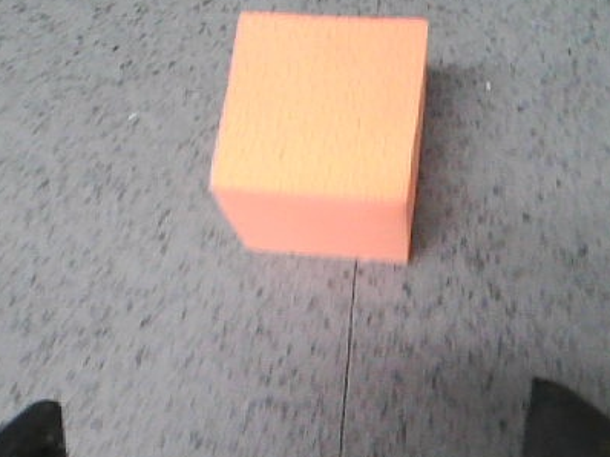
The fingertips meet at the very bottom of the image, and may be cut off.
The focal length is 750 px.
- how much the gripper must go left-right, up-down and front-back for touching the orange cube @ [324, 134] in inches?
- Right by 0.3 inches, then up by 0.8 inches, then forward by 5.0 inches
